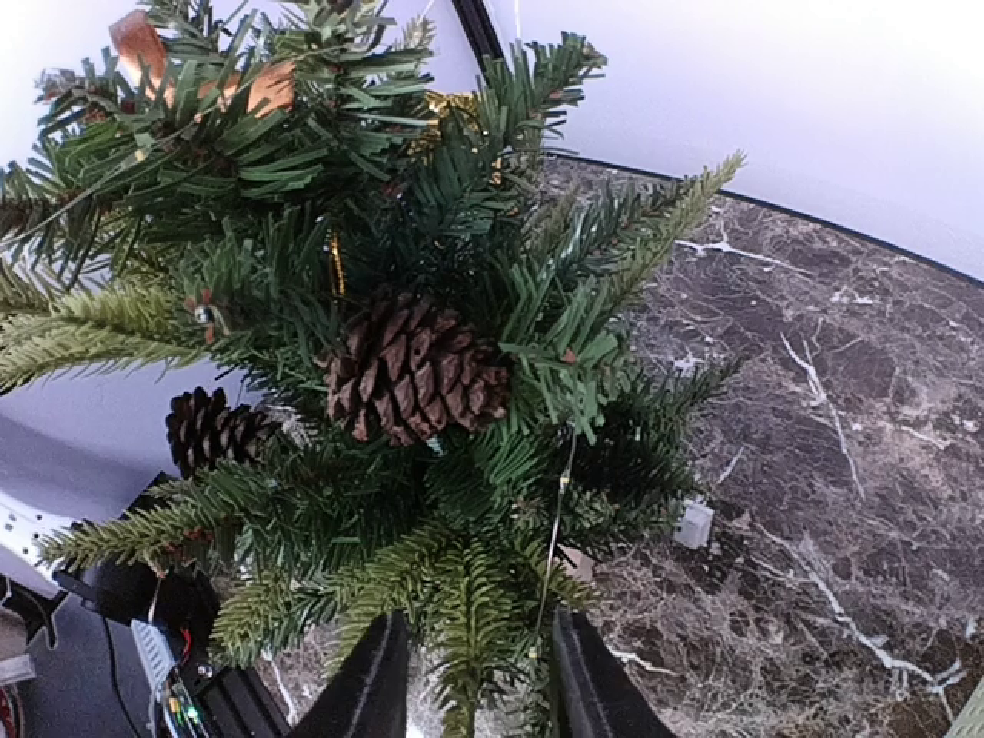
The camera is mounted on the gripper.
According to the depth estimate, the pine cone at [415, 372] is one hundred fourteen millimetres from the camera.
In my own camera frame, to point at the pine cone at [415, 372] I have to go up.
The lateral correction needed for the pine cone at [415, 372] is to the left.
